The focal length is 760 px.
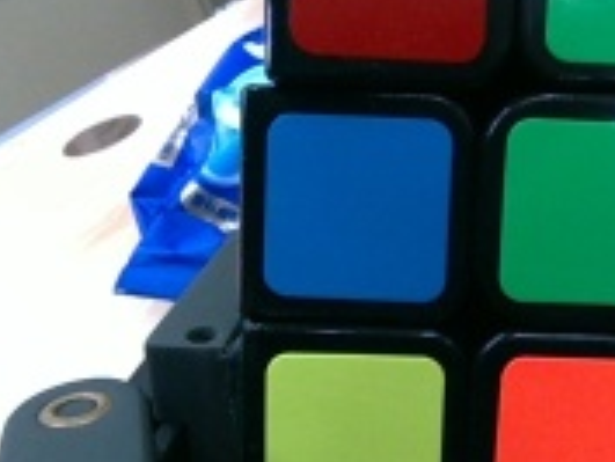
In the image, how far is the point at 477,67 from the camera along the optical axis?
0.066 meters

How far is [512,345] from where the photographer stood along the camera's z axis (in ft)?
0.226

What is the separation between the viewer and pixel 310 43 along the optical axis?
0.226 feet

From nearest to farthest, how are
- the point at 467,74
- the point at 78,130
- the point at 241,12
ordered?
the point at 467,74, the point at 78,130, the point at 241,12

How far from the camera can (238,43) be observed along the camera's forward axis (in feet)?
1.283

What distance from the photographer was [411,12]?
2.62 inches

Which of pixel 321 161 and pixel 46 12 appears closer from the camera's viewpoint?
pixel 321 161

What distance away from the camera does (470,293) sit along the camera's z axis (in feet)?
0.230

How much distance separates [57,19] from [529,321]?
178.8 cm

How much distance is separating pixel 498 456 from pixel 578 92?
0.117ft

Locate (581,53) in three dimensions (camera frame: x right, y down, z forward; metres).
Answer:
(0.024, -0.016, 0.064)

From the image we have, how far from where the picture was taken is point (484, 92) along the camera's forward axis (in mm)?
68

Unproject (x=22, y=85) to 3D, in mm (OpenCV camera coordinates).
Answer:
(-562, -295, 1679)

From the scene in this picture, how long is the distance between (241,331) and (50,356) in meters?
0.249

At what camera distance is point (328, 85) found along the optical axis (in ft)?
0.230

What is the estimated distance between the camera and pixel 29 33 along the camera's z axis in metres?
1.677

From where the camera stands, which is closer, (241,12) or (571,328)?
(571,328)

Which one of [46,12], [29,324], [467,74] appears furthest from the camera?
[46,12]

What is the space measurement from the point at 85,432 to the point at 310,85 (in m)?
0.038

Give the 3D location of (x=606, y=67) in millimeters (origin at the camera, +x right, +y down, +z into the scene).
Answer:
(26, -15, 64)

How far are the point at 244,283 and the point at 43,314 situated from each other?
0.277 m

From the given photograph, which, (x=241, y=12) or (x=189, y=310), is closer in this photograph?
(x=189, y=310)
